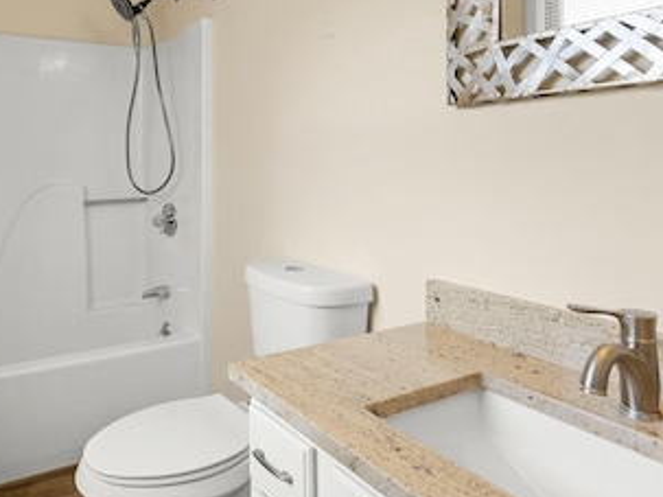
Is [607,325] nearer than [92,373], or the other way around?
[607,325]

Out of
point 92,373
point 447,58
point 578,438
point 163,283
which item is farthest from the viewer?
point 163,283

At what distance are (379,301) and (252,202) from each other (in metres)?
0.66

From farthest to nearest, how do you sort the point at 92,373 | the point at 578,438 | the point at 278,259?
1. the point at 92,373
2. the point at 278,259
3. the point at 578,438

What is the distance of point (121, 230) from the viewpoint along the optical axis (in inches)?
102

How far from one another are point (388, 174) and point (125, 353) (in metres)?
1.40

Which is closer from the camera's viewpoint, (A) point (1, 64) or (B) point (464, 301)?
(B) point (464, 301)

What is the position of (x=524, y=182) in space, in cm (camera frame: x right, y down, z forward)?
(35, -14, 113)

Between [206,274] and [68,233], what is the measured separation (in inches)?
31.9

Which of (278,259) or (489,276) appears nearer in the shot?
(489,276)

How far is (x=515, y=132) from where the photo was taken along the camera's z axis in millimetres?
1127

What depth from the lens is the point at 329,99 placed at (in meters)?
1.50

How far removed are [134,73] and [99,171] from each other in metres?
0.54

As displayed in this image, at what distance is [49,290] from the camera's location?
7.70 ft

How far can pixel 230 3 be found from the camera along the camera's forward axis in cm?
187

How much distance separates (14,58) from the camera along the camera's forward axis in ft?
6.90

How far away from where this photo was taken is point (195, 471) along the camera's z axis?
1.34 meters

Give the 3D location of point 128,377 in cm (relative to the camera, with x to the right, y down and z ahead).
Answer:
(-86, 52, 215)

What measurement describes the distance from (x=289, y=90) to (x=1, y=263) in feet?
5.30

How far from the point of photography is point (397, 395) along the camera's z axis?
3.07ft

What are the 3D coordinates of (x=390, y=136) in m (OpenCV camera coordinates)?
(0.13, -0.29, 1.35)

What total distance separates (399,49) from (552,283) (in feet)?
2.03

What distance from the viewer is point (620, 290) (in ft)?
3.44
